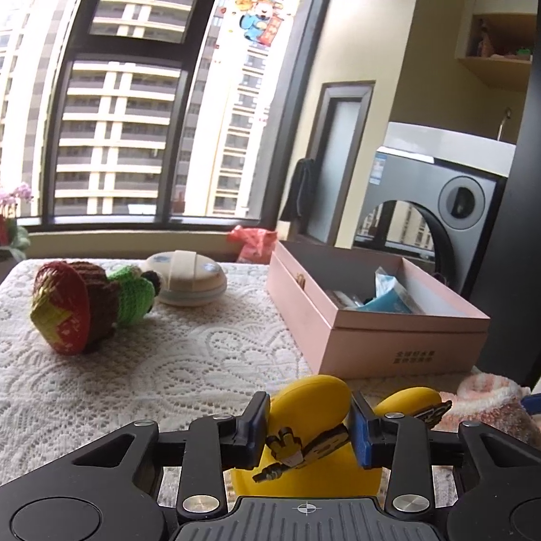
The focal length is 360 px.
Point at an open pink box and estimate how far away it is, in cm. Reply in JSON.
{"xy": [381, 329], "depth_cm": 30.3}
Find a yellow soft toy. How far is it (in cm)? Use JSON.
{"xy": [314, 405], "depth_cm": 11.7}
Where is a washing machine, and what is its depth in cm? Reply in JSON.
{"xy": [447, 205], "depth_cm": 113.2}
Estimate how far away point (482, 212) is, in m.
1.021
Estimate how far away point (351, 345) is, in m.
0.301
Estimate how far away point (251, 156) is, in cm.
203.0
